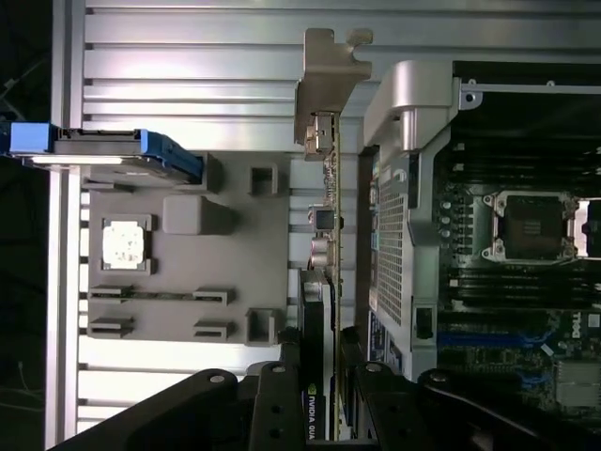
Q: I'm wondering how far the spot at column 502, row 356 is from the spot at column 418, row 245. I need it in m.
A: 0.233
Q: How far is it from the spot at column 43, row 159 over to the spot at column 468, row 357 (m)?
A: 0.416
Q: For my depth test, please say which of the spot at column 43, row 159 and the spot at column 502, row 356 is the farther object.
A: spot at column 502, row 356
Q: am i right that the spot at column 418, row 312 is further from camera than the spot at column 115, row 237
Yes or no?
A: No.
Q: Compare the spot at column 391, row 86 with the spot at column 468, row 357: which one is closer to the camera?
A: spot at column 391, row 86
